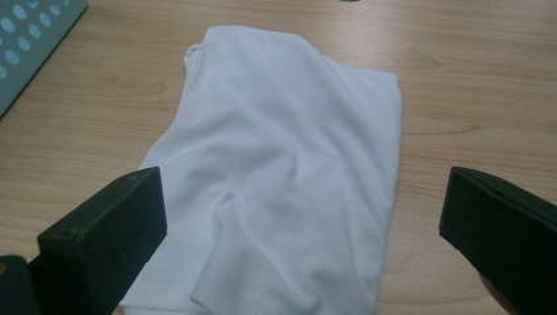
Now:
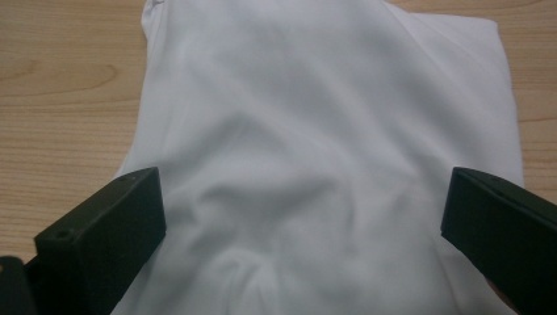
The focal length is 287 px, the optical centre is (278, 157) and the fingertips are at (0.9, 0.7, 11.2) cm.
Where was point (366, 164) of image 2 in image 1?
[306, 145]
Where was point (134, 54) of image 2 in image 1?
[177, 78]
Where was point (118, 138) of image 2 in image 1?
[162, 124]
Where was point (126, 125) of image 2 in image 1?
[168, 117]
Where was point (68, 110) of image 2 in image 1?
[133, 106]
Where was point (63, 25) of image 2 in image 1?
[135, 58]
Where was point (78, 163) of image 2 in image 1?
[136, 136]
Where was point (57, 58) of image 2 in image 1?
[128, 76]
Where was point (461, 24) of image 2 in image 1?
[376, 75]
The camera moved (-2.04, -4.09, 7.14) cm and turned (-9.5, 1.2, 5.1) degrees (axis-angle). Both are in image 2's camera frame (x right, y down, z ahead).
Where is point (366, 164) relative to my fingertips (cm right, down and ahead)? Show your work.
Match in image 1: (306, 145)
Lens distortion: small
Without the rotation = (306, 145) rotated by (9.5, -1.2, -5.1) degrees = (297, 94)
Disparity in y = 94 - 164 = -70 px
Pixels from centre = 94 - 157 = -63 px
Depth = (focal length × move down - pixels from centre × move ahead) / disparity = (287 × (-4.09) - (-63) × 7.14) / (-70) = (-1173.83 - (-449.82)) / (-70) = -724.01 / (-70) = 10.3 cm
Right of the camera = (x - centre x) × depth / focal length = (366 - 278) × 10.3 / 287 = 3.2 cm
Down from the camera = (y - centre y) × depth / focal length = (164 - 157) × 10.3 / 287 = 0.3 cm
Offset = (right, down, depth) - fingertips = (3.2, 0.3, 10.3) - (0.9, 0.7, 11.2) = (2.3, -0.4, -0.9) cm
Is that point where the fingertips would close? maybe
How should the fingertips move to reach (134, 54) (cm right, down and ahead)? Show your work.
Match in image 1: (177, 78)
Lens distortion: small
Without the rotation = (177, 78) rotated by (9.5, -1.2, -5.1) degrees = (155, 34)
Disparity in x = 155 - 134 = 21 px
Pixels from centre = 155 - 278 = -123 px
Depth = (focal length × move right - pixels from centre × move ahead) / disparity = (287 × (-2.04) - (-123) × 7.14) / 21 = (-585.48 - (-878.22)) / 21 = 292.74 / 21 = 13.9 cm
Right of the camera = (x - centre x) × depth / focal length = (134 - 278) × 13.9 / 287 = -7.0 cm
Down from the camera = (y - centre y) × depth / focal length = (54 - 157) × 13.9 / 287 = -5.0 cm
Offset = (right, down, depth) - fingertips = (-7.0, -5.0, 13.9) - (0.9, 0.7, 11.2) = (-7.9, -5.7, 2.7) cm
Is that point where the fingertips would close? no
